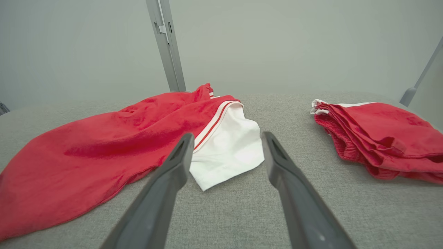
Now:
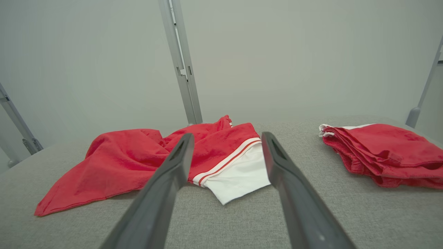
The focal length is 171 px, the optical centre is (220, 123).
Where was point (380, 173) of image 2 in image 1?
[379, 164]
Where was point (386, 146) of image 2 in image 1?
[387, 130]
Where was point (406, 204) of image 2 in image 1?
[401, 200]
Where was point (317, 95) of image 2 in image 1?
[312, 67]
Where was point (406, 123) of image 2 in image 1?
[400, 102]
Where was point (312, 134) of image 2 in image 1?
[303, 111]
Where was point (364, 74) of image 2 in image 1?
[366, 46]
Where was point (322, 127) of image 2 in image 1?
[316, 103]
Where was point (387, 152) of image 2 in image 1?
[391, 139]
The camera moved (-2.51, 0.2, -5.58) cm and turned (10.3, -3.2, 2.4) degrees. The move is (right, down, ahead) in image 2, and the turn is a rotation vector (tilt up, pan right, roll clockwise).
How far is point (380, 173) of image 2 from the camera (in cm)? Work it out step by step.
In image 1: (379, 164)
Lens distortion: too large to triangulate
Depth ≈ 21.4 cm
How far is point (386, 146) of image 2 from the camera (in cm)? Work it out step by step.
In image 1: (387, 130)
Lens distortion: too large to triangulate
Depth ≈ 24.5 cm
